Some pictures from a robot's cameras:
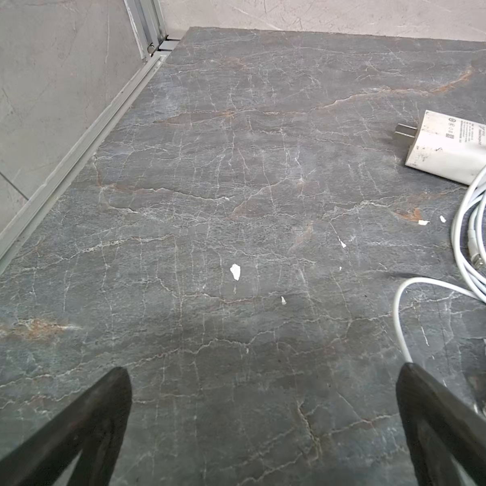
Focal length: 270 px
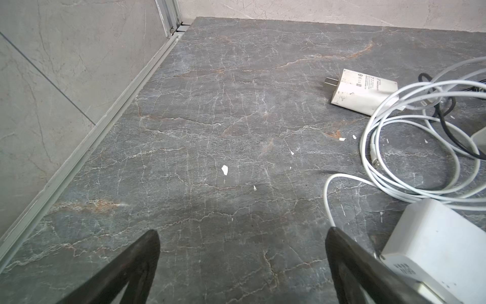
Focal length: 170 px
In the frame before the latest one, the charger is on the right.
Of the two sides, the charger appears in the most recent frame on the right.
